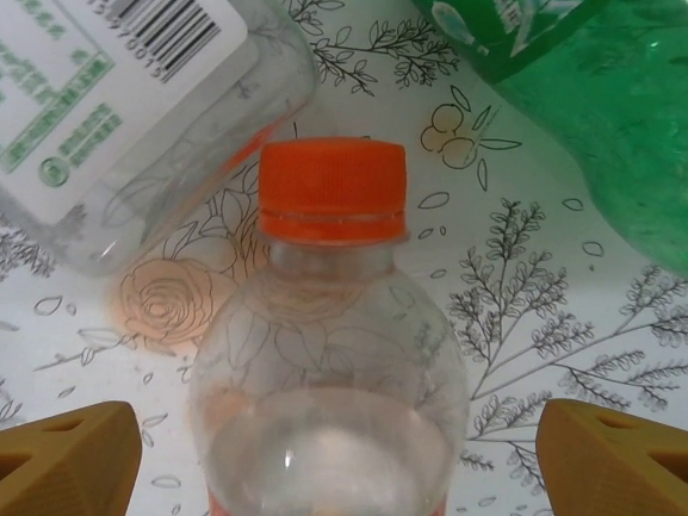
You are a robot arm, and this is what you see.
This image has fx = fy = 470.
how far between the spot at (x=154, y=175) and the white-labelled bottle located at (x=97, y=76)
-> 1.9 centimeters
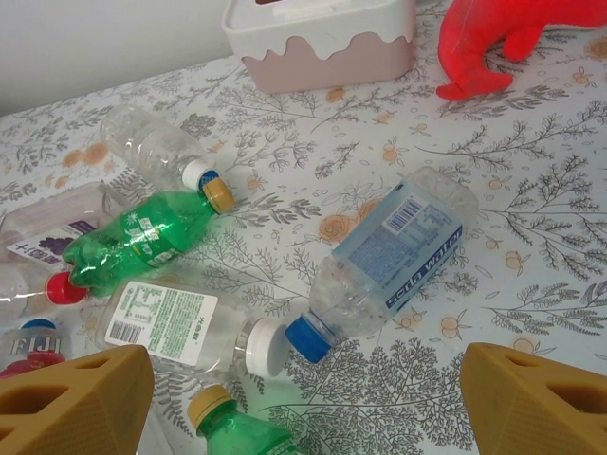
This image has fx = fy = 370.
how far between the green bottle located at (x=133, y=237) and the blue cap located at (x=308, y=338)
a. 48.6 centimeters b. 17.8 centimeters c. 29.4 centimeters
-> b
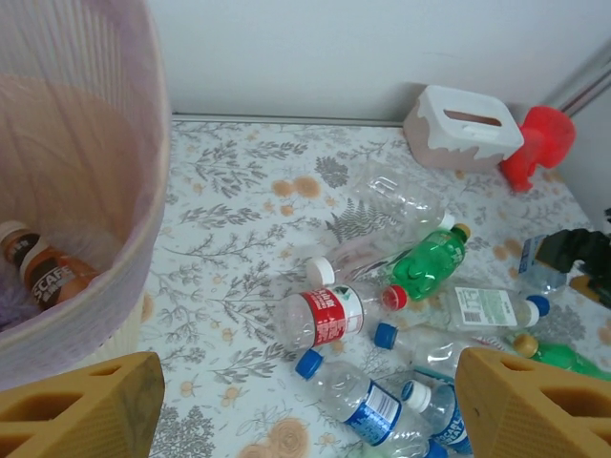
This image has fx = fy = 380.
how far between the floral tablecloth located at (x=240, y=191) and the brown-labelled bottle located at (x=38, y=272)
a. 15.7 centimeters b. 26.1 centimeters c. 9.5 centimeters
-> b
